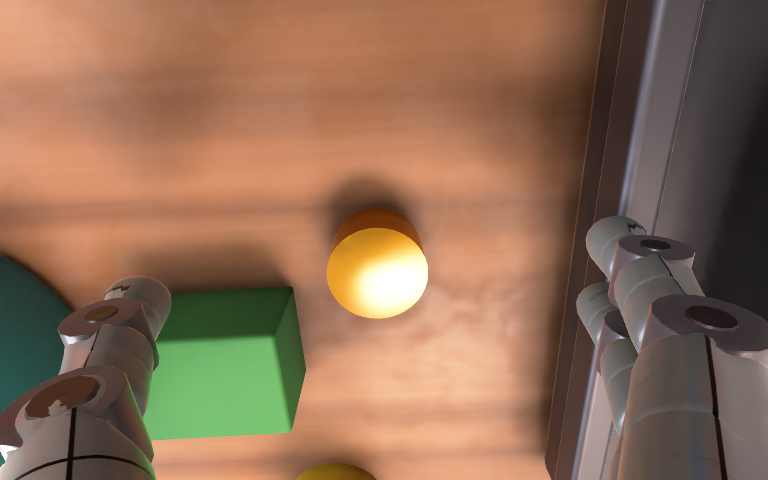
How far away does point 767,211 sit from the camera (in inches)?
5.75

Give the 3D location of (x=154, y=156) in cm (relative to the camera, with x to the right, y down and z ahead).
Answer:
(-9.4, -3.4, 16.2)

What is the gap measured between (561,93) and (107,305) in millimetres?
170

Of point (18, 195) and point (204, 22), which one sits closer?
point (204, 22)

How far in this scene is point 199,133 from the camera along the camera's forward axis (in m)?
0.159

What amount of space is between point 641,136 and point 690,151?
0.035m

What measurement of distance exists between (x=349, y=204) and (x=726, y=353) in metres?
0.133

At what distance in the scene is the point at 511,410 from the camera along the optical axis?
0.709 feet

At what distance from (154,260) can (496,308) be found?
16.1 cm

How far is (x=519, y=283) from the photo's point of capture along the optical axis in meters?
0.187

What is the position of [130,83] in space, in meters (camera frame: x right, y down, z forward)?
(-0.097, -0.060, 0.152)

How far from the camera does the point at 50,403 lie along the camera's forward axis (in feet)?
0.232

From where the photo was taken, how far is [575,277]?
0.173 meters

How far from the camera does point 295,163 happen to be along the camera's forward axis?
0.538 ft

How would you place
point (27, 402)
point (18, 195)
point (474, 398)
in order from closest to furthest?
point (27, 402) < point (18, 195) < point (474, 398)

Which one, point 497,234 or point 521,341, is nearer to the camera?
point 497,234

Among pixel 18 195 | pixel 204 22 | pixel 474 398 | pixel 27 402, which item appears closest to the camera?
pixel 27 402

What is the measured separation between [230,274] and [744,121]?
0.678ft

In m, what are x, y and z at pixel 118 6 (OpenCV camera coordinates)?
(-0.095, -0.084, 0.142)

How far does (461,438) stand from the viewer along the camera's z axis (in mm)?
223

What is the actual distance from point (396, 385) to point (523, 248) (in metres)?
0.097

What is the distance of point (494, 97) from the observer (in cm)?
15.6

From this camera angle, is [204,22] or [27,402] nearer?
[27,402]
